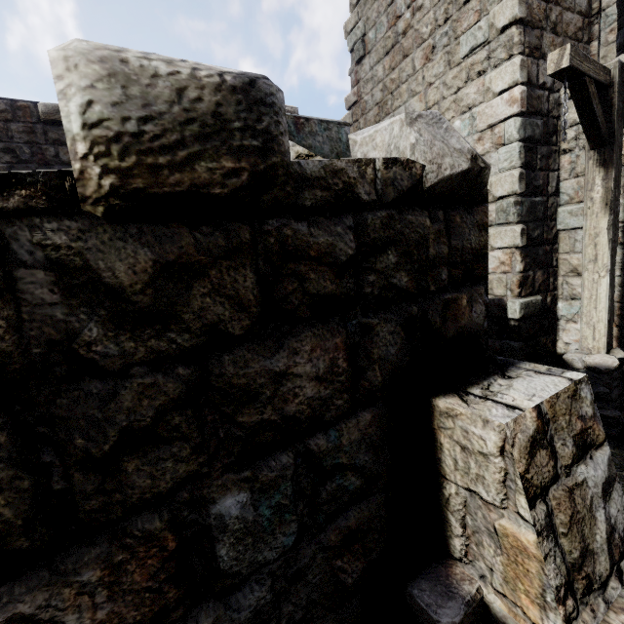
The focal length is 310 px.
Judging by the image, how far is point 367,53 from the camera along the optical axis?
7.73m

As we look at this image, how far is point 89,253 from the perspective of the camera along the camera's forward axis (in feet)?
2.91

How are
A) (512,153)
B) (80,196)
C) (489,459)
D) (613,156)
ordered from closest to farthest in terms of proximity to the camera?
(80,196), (489,459), (613,156), (512,153)

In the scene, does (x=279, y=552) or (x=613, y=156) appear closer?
(x=279, y=552)

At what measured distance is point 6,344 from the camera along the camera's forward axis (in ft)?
2.67

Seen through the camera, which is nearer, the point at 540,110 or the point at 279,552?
the point at 279,552

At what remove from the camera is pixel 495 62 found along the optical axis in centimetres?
502

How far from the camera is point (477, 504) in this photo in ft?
4.96

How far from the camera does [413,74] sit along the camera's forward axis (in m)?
6.54

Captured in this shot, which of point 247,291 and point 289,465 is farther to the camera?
point 289,465

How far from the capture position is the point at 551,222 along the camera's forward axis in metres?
5.49

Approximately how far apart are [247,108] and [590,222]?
4.96 meters

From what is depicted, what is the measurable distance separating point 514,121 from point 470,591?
19.6 ft

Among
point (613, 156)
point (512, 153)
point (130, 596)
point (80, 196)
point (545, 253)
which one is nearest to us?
point (80, 196)

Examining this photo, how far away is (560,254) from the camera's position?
564 centimetres

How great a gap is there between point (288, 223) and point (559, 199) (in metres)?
6.41

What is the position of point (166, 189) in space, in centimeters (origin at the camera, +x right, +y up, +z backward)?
(-42, 35, -90)

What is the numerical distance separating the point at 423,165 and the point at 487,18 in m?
5.70

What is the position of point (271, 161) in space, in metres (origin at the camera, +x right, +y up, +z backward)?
(-0.14, 0.51, -1.06)

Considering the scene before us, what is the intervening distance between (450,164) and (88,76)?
1526 millimetres

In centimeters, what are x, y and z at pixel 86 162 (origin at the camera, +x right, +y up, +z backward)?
(-59, 39, -82)

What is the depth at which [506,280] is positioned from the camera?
5469mm

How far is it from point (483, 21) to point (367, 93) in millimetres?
3340
